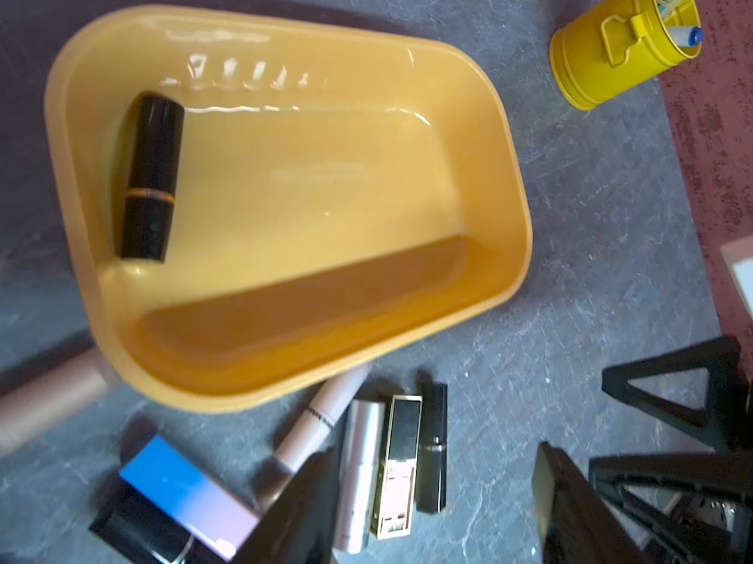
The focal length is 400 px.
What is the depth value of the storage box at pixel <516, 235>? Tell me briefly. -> That's 29.0 cm.
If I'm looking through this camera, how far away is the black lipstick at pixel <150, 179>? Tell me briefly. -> 19.7 cm from the camera.
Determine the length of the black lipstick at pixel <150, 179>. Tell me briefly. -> Around 7.9 cm long.
